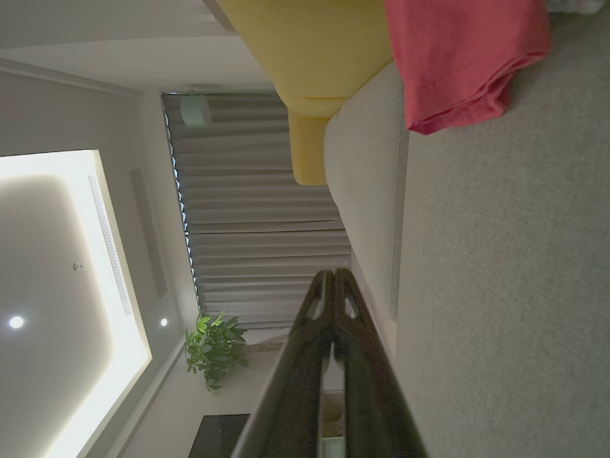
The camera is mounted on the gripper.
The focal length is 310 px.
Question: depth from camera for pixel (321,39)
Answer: 618 millimeters

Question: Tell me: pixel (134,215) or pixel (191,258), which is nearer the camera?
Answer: Pixel (134,215)

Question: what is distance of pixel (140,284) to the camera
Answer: 3448 millimeters

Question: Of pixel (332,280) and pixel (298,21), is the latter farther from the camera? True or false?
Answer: True

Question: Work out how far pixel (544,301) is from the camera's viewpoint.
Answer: 137 millimeters

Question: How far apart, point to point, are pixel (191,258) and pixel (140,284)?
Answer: 718 millimeters

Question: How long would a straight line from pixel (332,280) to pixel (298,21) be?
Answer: 574 millimeters

